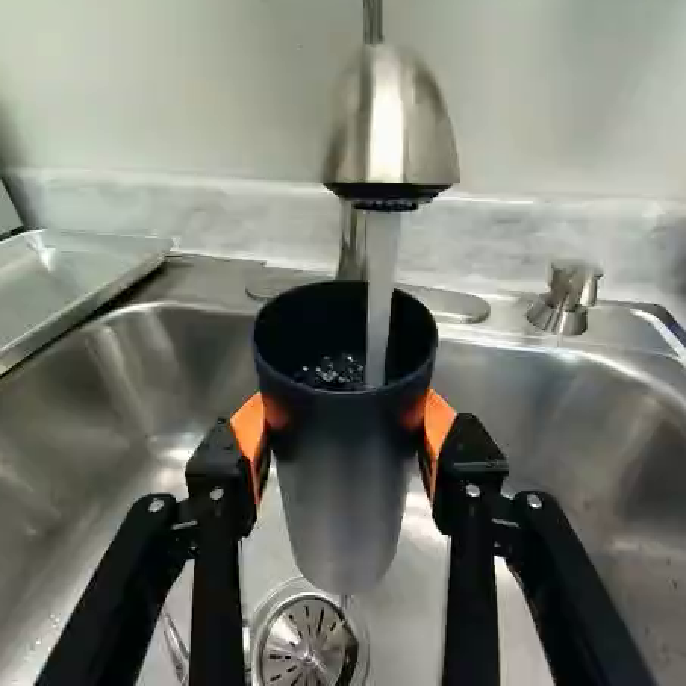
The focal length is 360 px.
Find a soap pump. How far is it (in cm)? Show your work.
Pixel: (564, 296)
Endpoints: (552, 332), (579, 260)
Span in pixels = sqrt((579 - 552)^2 + (332 - 260)^2) = 77 px
Actual span ≈ 6.8 cm
Distance = focal length * actual span / span in pixels = 360 * 6.8 / 77 = 31.8 cm
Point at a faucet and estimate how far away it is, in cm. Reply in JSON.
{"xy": [391, 124], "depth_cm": 12.0}
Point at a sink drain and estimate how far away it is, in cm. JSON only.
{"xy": [303, 641], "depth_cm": 32.5}
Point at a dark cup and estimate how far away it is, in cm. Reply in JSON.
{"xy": [341, 482], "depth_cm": 13.1}
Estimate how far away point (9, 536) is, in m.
0.302
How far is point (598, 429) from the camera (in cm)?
32.3
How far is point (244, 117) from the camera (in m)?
0.414
